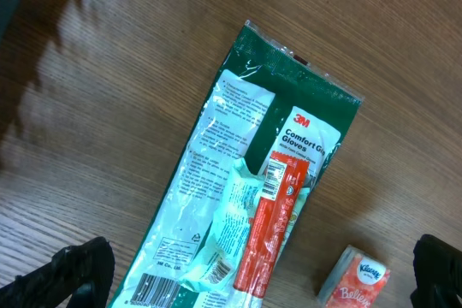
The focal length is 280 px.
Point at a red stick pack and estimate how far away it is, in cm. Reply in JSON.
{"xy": [287, 168], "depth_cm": 23.0}
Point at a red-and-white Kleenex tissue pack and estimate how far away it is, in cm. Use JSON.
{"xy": [358, 278], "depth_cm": 29.2}
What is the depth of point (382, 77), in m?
0.298
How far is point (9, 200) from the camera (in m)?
0.226
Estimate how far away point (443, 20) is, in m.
0.309
